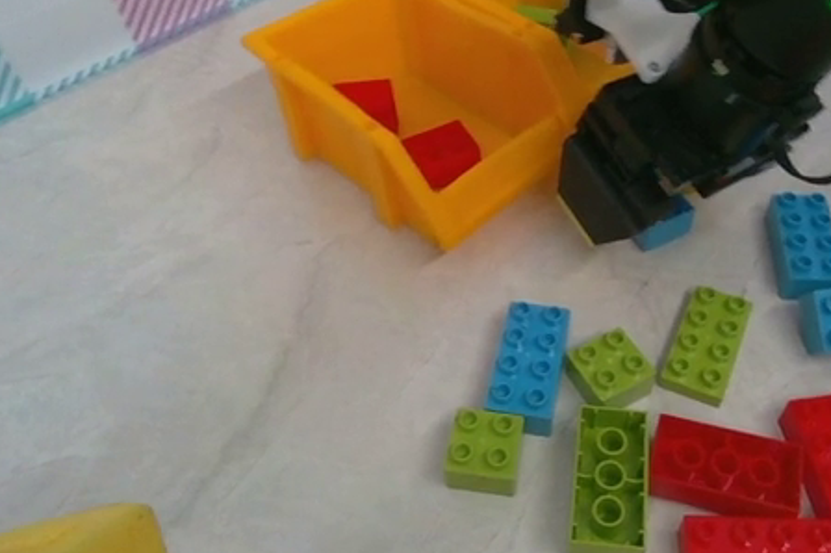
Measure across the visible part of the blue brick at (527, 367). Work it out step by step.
Real size ~ 3.3 cm
Edge pixels: (493, 361), (561, 373)
Apparent size = sqrt((561 - 493)**2 + (373 - 361)**2) = 69 px
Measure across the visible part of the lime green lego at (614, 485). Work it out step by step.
Real size ~ 3.1 cm
Edge pixels: (576, 483), (648, 488)
Apparent size = sqrt((648 - 576)**2 + (488 - 483)**2) = 72 px
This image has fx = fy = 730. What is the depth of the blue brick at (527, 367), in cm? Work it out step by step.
Depth = focal length * real size / apparent size = 730 * 3.3 / 69 = 34.9 cm
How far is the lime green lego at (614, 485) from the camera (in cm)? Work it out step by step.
Depth = focal length * real size / apparent size = 730 * 3.1 / 72 = 31.4 cm
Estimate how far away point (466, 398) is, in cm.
36.4
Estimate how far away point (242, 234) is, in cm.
43.9
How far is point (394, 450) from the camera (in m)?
0.35
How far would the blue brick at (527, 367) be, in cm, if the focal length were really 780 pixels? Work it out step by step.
Depth = focal length * real size / apparent size = 780 * 3.3 / 69 = 37.3 cm
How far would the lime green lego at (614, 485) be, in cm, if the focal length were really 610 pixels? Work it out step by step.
Depth = focal length * real size / apparent size = 610 * 3.1 / 72 = 26.3 cm
